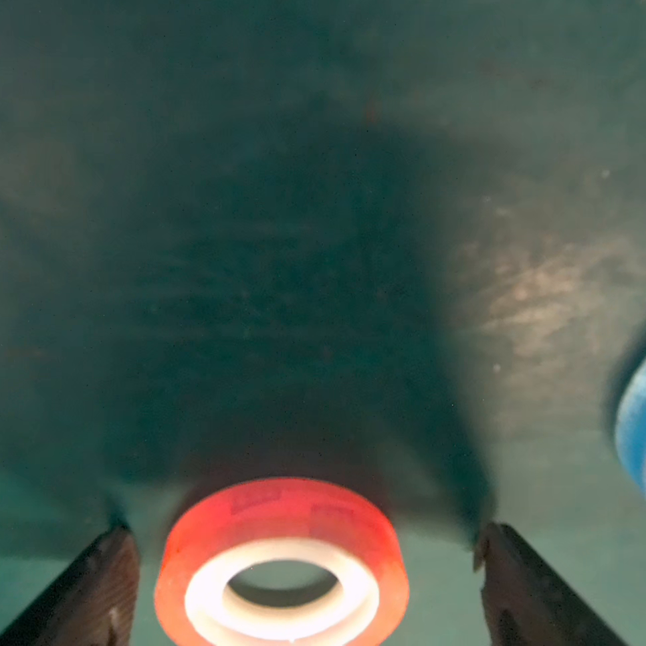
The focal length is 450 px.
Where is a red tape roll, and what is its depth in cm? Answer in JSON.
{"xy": [271, 519], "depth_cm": 8.3}
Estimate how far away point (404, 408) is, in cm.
7.9
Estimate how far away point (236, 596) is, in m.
0.10
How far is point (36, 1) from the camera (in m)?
0.05
